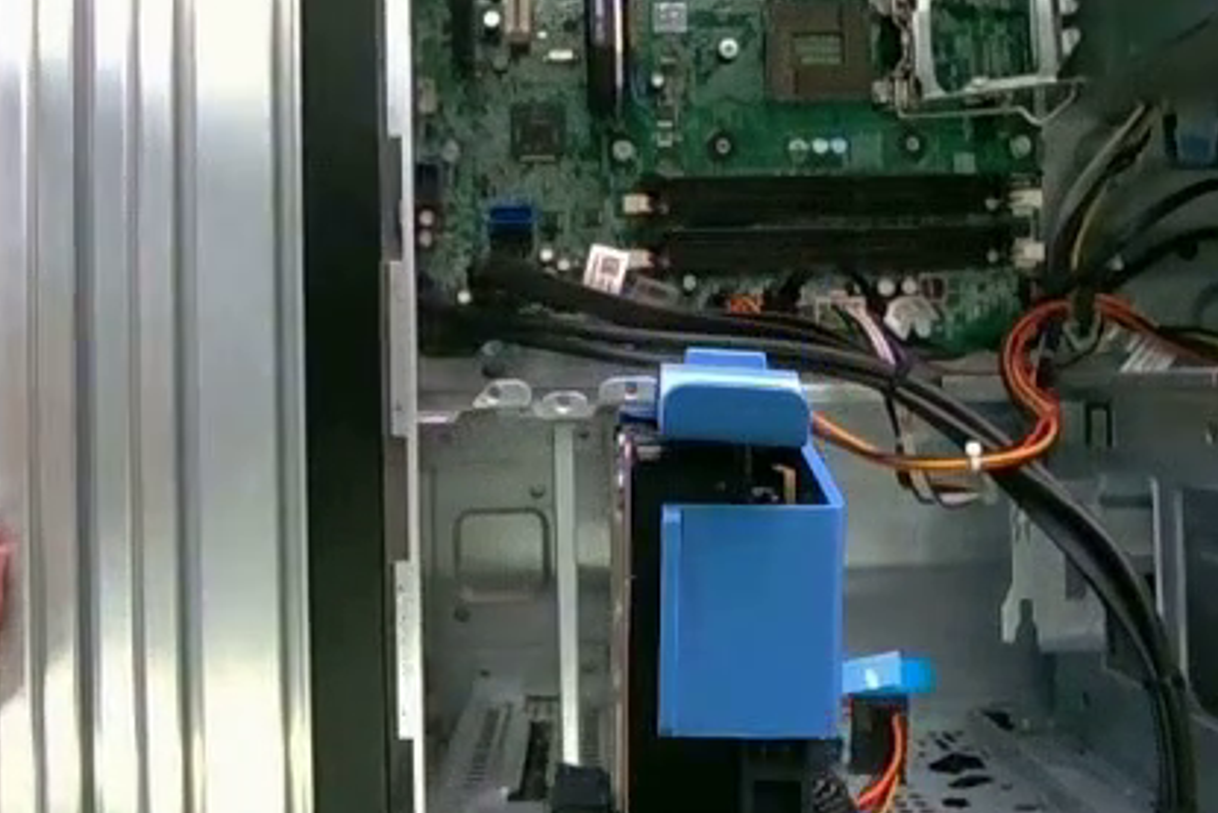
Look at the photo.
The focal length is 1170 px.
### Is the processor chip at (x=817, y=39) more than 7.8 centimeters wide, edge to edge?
no

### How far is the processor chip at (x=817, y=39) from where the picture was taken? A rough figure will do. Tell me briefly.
45 centimeters, roughly.

